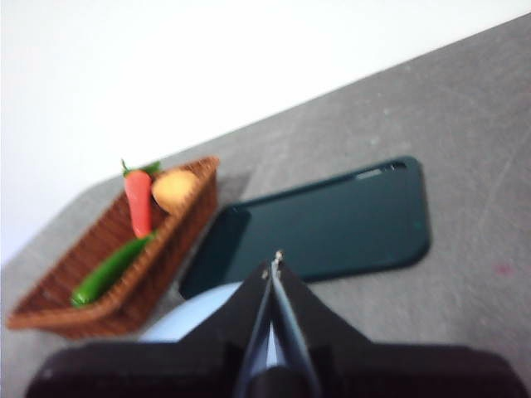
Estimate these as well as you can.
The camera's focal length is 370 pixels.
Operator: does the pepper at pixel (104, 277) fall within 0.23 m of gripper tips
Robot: No.
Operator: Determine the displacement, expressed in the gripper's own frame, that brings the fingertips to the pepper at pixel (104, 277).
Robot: Left: 0.201 m, down: 0.179 m, forward: 0.281 m.
